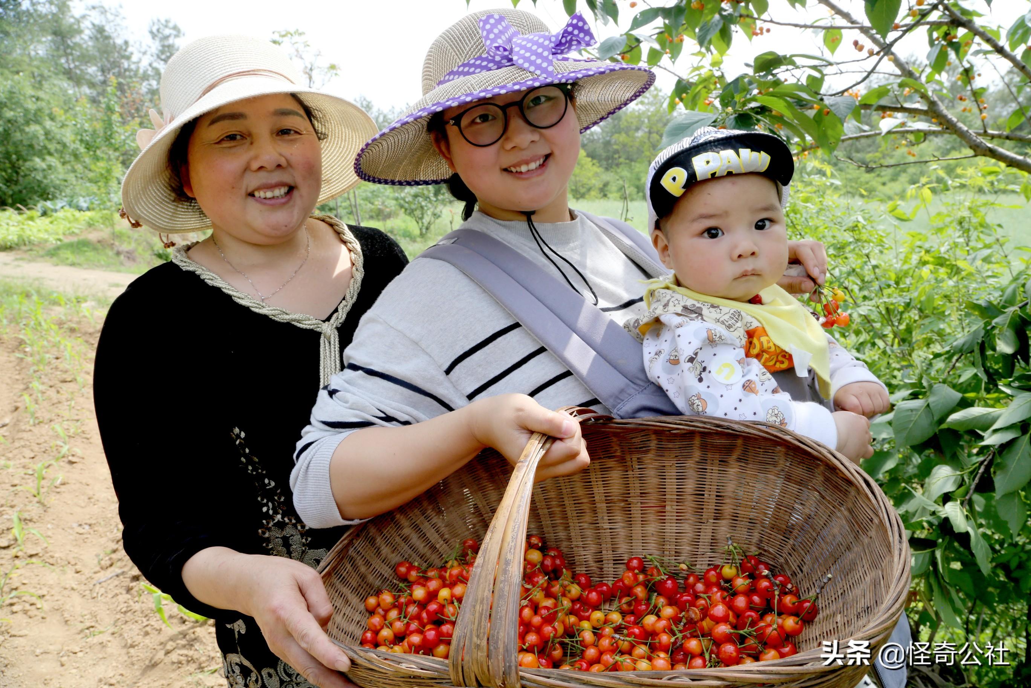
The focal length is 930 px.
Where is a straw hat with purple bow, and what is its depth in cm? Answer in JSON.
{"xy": [495, 73], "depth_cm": 100.4}
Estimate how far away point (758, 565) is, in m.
1.012
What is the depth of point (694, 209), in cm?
101.0
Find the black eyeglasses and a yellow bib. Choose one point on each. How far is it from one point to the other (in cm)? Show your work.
Black eyeglasses: at (497, 115), depth ≈ 101.3 cm
Yellow bib: at (770, 318), depth ≈ 103.6 cm
Gap across the image ≈ 37.6 cm
Depth gap = 103.6 - 101.3 = 2.3 cm
Distance = √(gap across the image² + depth gap²) = √(37.6² + 2.3²) = 37.7 cm
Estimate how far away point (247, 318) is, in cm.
109.8
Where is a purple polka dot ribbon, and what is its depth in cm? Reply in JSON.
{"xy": [524, 48], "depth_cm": 101.8}
